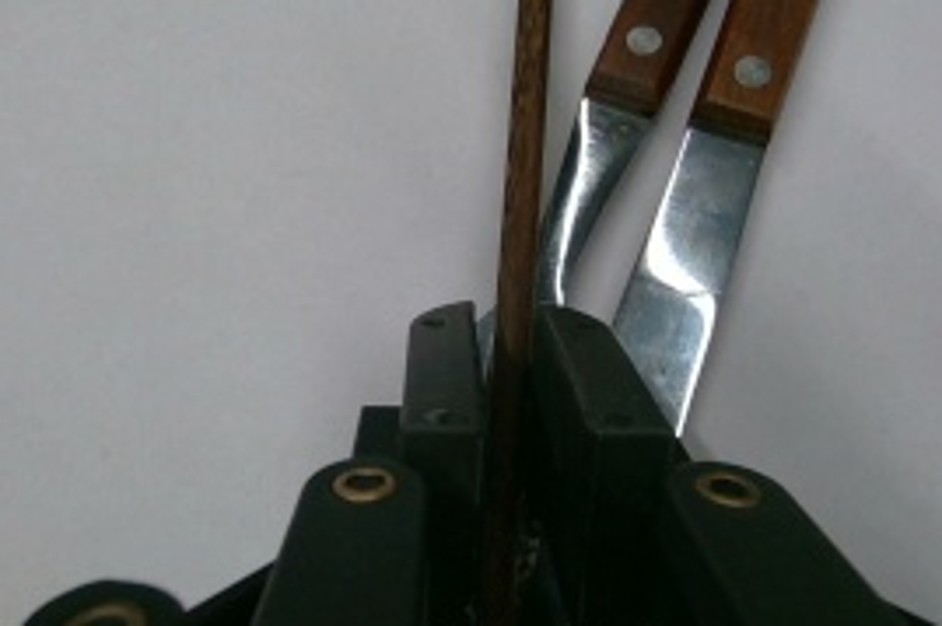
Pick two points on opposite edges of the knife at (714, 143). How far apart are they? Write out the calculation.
Actual size ≈ 1.2 cm
Endpoints: (689, 135), (762, 159)
Apparent size = √((762 - 689)² + (159 - 135)²) = 77 px
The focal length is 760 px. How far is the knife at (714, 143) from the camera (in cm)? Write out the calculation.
Depth = focal length × actual size / apparent size = 760 × 1.2 / 77 = 11.8 cm
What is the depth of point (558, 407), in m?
0.08
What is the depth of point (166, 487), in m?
0.11
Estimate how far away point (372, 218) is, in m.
0.13
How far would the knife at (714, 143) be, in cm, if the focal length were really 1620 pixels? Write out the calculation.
Depth = focal length × actual size / apparent size = 1620 × 1.2 / 77 = 25.2 cm
